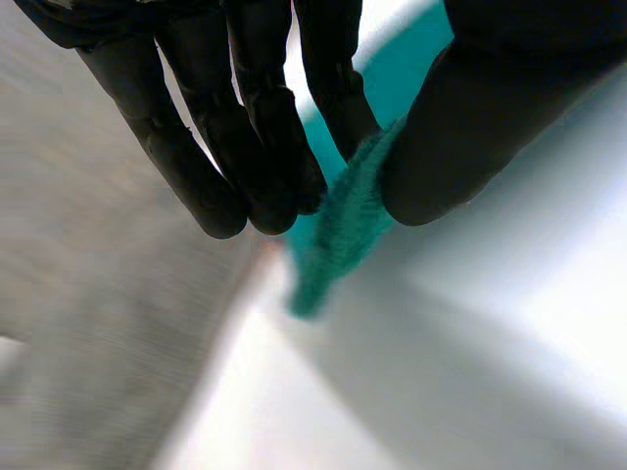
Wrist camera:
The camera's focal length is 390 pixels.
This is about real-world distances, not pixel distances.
What's the as-the-crow-flies distance from the point at (20, 237) to the point at (454, 219)? Answer: Roughly 57.0 cm.
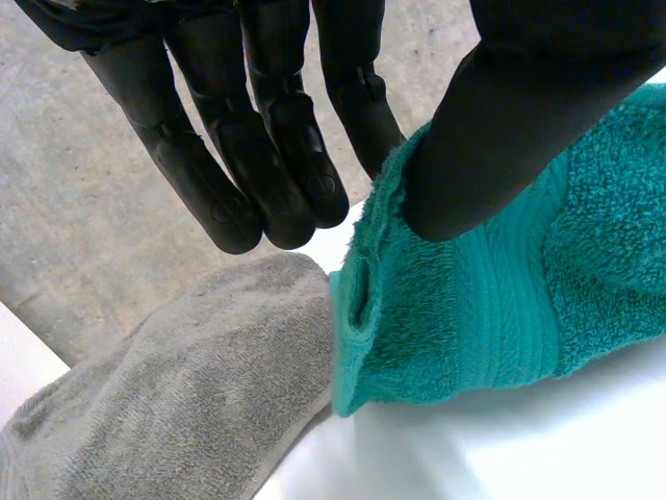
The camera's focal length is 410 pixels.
What's the as-the-crow-flies distance from the point at (103, 258) to the point at (67, 360)? Answer: Roughly 15.3 cm.
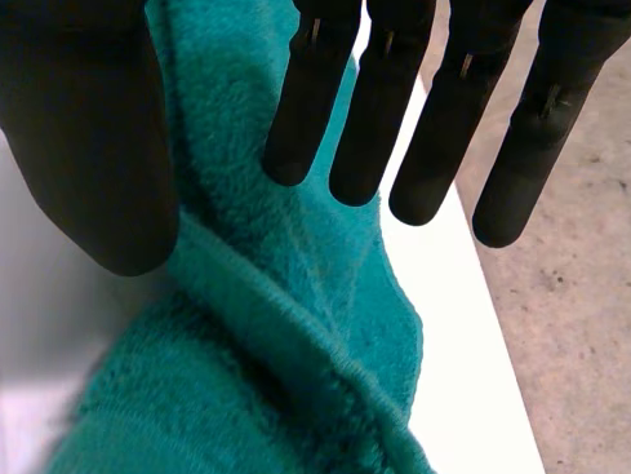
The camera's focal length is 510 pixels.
What's the as-the-crow-flies distance from the point at (623, 203) to the point at (524, 395)? Answer: Roughly 23.2 cm.
